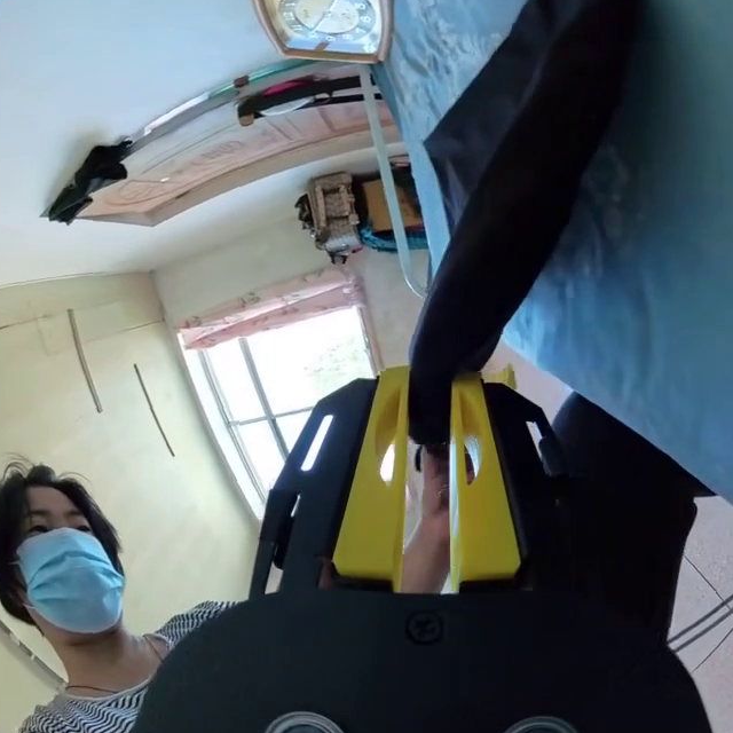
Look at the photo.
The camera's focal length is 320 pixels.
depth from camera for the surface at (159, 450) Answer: Around 376.2 centimetres
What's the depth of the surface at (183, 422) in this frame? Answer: Around 434.9 centimetres
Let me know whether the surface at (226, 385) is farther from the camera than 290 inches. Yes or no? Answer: No
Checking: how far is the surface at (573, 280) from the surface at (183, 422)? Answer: Around 508.2 centimetres
